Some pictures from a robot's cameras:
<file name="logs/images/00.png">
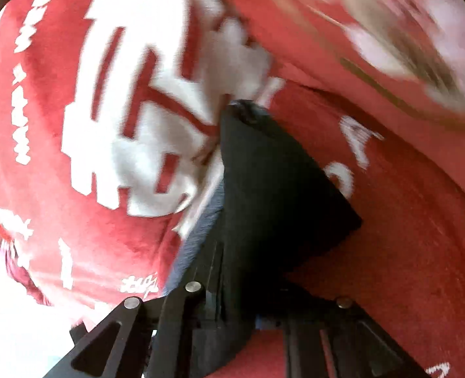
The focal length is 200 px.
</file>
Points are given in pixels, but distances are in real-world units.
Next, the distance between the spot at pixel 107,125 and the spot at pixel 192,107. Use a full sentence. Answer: Between the spot at pixel 107,125 and the spot at pixel 192,107, the distance is 9.8 cm.
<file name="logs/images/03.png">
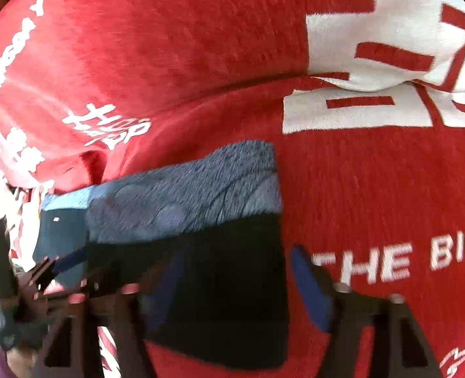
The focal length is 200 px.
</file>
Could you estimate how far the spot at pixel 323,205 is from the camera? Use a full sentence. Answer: Along the camera's viewing axis, the spot at pixel 323,205 is 14.6 cm out.
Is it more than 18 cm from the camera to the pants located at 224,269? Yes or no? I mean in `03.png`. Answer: No.
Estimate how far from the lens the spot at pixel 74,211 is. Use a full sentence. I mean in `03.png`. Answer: The spot at pixel 74,211 lies at roughly 28.6 cm from the camera.
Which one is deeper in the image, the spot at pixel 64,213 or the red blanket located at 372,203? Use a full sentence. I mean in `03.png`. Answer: Seen from the camera, of the red blanket located at 372,203 and the spot at pixel 64,213 the further one is the spot at pixel 64,213.
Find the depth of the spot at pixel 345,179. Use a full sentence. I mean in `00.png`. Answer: The depth of the spot at pixel 345,179 is 11.1 cm.
